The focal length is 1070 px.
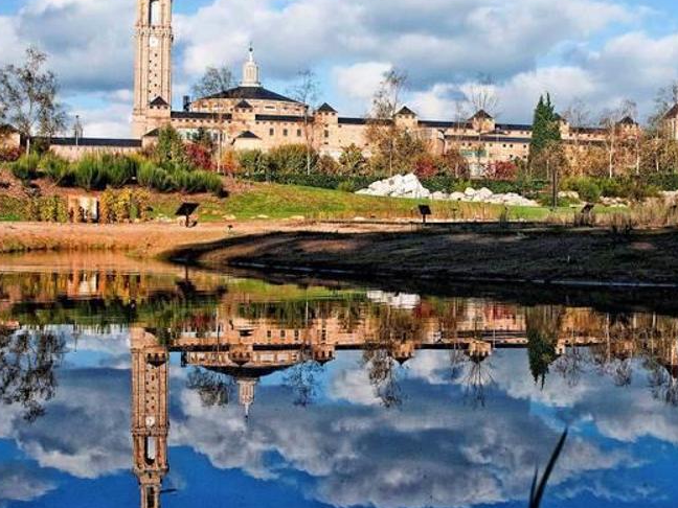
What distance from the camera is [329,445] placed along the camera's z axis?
6.12 metres

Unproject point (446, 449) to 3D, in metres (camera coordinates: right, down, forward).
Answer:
(0.60, 1.10, 5.96)

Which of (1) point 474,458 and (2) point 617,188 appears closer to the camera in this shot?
(1) point 474,458

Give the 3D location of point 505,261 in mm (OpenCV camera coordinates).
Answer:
(3238, 152, 20624)

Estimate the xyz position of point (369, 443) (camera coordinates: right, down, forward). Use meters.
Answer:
(0.18, 1.09, 6.17)

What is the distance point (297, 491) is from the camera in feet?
17.0

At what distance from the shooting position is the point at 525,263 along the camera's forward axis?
19991 mm

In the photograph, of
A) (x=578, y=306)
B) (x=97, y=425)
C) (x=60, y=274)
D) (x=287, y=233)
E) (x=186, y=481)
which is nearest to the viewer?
(x=186, y=481)

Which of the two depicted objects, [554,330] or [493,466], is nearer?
[493,466]

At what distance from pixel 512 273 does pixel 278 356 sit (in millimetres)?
10377

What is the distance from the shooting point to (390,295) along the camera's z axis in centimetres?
1652

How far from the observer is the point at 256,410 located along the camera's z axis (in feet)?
23.6

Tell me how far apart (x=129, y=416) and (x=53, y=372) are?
6.57ft

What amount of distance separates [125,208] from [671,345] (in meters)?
32.5

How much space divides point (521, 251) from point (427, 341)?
37.2 ft

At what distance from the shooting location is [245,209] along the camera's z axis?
1851 inches

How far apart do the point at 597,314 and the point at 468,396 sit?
5862 mm

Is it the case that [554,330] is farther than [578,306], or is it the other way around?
[578,306]

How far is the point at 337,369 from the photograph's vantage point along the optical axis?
8996 millimetres

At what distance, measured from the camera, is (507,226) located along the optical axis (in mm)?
30761

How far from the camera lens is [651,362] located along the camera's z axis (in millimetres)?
9077

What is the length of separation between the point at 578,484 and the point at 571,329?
6.35m

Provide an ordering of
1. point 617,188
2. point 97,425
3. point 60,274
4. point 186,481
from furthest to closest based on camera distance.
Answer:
point 617,188, point 60,274, point 97,425, point 186,481
